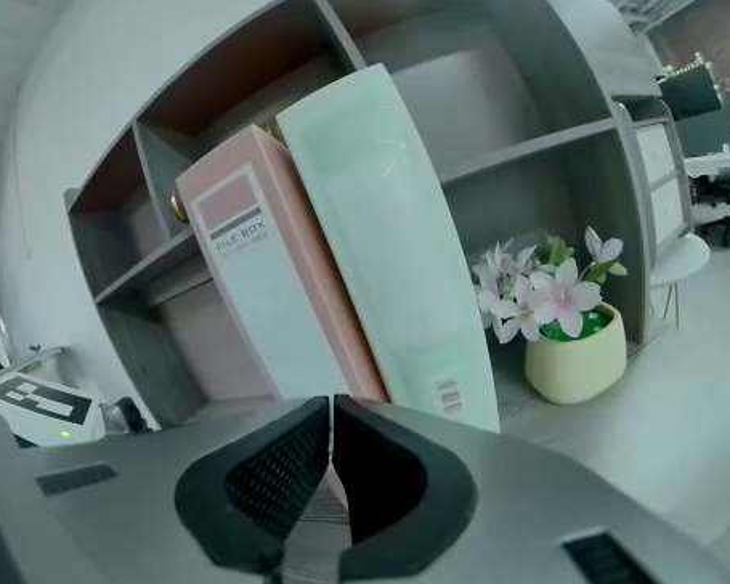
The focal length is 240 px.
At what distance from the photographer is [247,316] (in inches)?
4.89

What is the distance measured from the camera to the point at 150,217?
39.1 cm

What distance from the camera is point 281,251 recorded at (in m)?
0.113

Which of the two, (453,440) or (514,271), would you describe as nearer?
(453,440)

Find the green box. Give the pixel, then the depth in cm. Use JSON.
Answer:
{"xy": [393, 236], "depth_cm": 10.8}

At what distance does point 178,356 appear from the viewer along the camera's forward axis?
0.479m

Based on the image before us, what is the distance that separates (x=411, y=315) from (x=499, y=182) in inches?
12.60

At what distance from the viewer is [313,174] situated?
0.334 feet

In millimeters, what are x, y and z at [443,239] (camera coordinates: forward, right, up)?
(107, 36, 23)

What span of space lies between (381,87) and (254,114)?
1.188 feet

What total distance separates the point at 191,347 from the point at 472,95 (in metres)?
0.723

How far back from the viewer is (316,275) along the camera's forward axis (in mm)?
114

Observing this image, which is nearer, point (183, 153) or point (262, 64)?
point (262, 64)

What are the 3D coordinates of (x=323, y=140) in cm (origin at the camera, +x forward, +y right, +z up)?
(9.7, -1.7, 6.9)

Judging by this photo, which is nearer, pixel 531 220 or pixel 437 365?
pixel 437 365

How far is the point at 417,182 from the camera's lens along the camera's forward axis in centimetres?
10.0

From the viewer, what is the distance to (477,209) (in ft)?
1.103

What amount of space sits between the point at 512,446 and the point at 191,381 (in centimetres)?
66.5
